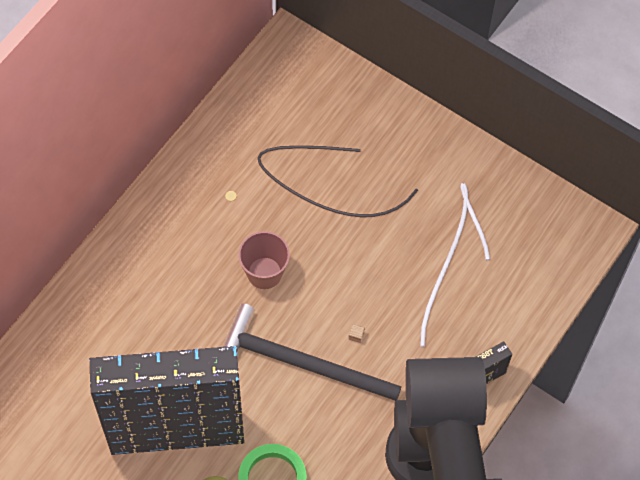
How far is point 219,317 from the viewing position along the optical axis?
2.652 metres

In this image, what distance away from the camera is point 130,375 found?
230.1 cm

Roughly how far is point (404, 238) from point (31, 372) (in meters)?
0.647

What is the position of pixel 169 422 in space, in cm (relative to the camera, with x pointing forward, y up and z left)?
(243.6, -27.2, 22.4)

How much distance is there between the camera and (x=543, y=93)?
2592 millimetres

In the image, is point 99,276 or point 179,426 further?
point 99,276

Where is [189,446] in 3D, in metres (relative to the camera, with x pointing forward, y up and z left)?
(2.550, -0.322, 0.204)

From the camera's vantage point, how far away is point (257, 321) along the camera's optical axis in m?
2.650

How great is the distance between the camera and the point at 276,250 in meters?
2.664

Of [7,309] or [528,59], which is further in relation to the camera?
[528,59]

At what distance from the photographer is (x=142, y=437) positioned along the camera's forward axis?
2.488 metres

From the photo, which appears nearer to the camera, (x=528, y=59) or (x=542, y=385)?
(x=542, y=385)

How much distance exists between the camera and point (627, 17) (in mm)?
3961

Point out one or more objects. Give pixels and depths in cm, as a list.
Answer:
- box (168,399): 234.4 cm

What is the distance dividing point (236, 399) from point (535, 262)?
61.2 centimetres

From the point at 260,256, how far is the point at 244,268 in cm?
8.6

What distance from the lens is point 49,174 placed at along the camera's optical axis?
99.27 inches

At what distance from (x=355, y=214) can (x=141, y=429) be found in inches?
21.18
